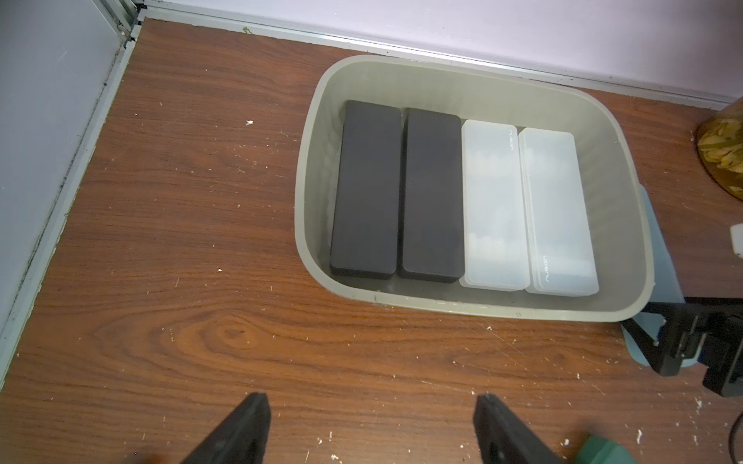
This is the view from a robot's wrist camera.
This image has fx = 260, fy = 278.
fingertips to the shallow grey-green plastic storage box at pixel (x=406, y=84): 31.7 centimetres
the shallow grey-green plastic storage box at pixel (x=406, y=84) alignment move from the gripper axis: 4.2 centimetres right and 10.7 centimetres up
